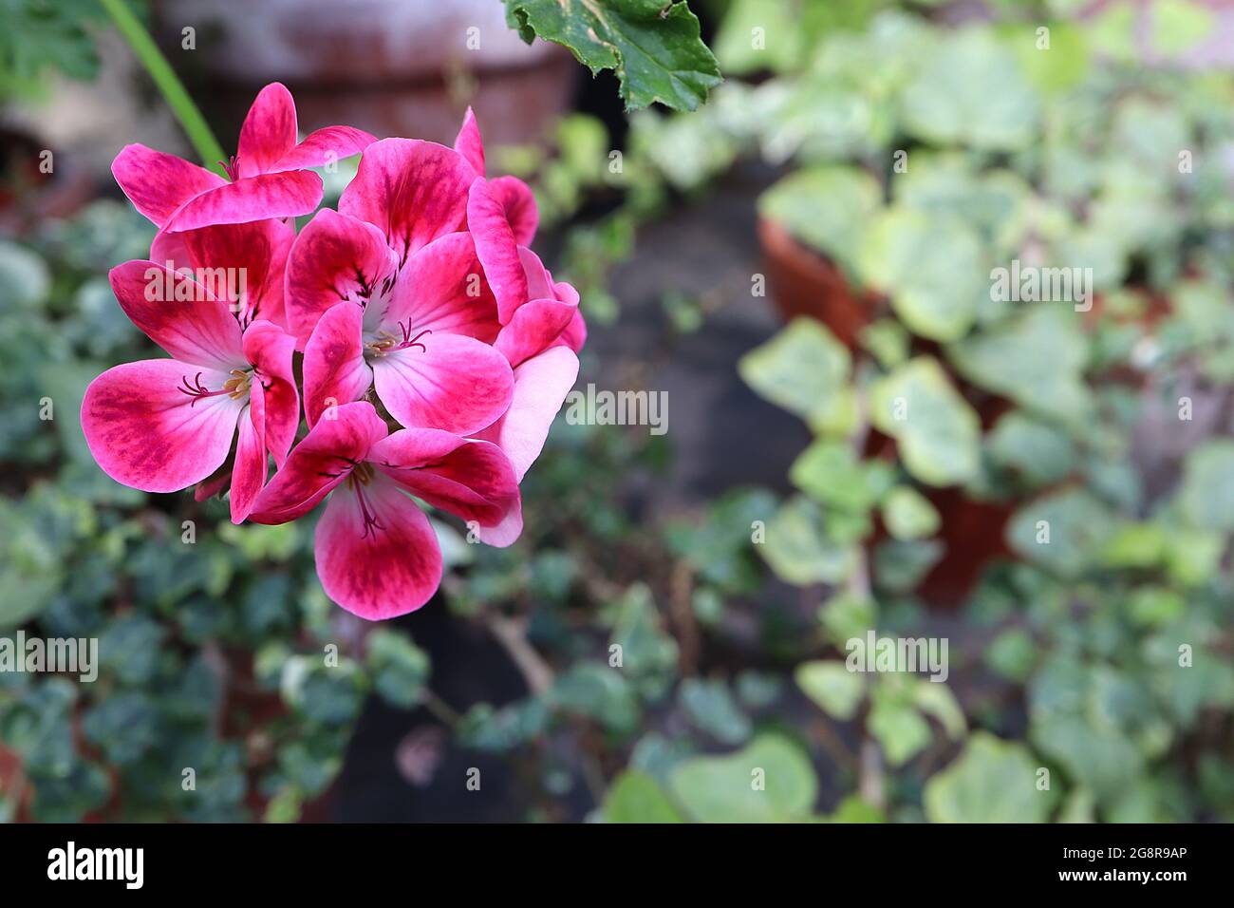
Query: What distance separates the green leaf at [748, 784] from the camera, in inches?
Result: 15.8 inches, roughly.
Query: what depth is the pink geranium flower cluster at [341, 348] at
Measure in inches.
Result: 7.9 inches or so.
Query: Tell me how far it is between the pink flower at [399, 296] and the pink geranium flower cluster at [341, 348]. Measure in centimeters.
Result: Roughly 2.1 centimeters in a straight line.
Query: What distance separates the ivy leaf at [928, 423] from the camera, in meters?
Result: 0.494 meters or so.
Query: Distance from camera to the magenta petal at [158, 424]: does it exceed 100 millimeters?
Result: Yes.
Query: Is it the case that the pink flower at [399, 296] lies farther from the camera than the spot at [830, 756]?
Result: No.
